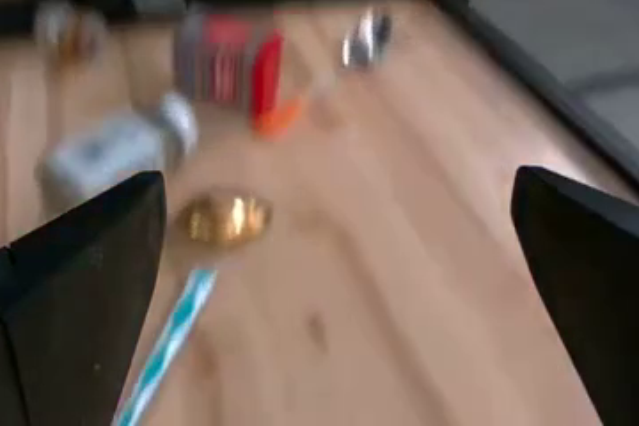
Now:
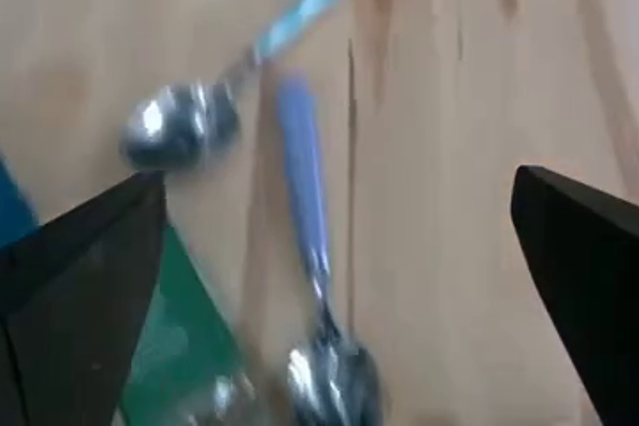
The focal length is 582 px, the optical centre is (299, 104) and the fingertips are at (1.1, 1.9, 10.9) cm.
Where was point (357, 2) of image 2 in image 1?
[183, 377]
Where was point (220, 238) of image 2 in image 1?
out of view
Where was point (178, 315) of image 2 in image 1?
out of view
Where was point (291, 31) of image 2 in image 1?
out of view
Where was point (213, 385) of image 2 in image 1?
out of view
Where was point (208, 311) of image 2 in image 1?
out of view
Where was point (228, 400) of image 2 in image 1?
out of view
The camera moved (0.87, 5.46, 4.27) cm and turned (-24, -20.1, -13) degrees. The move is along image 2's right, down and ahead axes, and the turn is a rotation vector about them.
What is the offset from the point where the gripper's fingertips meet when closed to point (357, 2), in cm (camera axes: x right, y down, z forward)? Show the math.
Same point in image 1: (183, 377)
Lens distortion: small
With the camera's turn undone = (183, 377) rotated by (24, 20.1, 13) degrees = (366, 106)
Parallax in y = 106 − 2 = 104 px
Pixels from centre = 106 − 104 = 2 px
Depth = (focal length × move down − pixels from centre × move ahead) ÷ parallax = (582 × 5.46 − 2 × 4.27) ÷ 104 = (3177.72 − 8.54) ÷ 104 = 3169.18 ÷ 104 = 30.5 cm
Right of the camera = (x − centre x) × depth ÷ focal length = (357 − 299) × 30.5 ÷ 582 = 3.0 cm
Down from the camera = (y − centre y) × depth ÷ focal length = (2 − 104) × 30.5 ÷ 582 = -5.3 cm
Offset = (right, down, depth) − fingertips = (3.0, -5.3, 30.5) − (1.1, 1.9, 10.9) = (1.9, -7.2, 19.6) cm
Would closing now pinch that exact spot? no
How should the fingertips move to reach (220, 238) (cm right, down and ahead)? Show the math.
Same point in image 1: out of view, so can't triangulate
Depth ≈ 25.3 cm
Right of the camera = (x − centre x) × depth ÷ focal length = (220 − 299) × 25.3 ÷ 582 = -3.4 cm
Down from the camera = (y − centre y) × depth ÷ focal length = (238 − 104) × 25.3 ÷ 582 = 5.8 cm
Offset = (right, down, depth) − fingertips = (-3.4, 5.8, 25.3) − (1.1, 1.9, 10.9) = (-4.5, 3.9, 14.4) cm
Would closing now pinch that exact spot? no
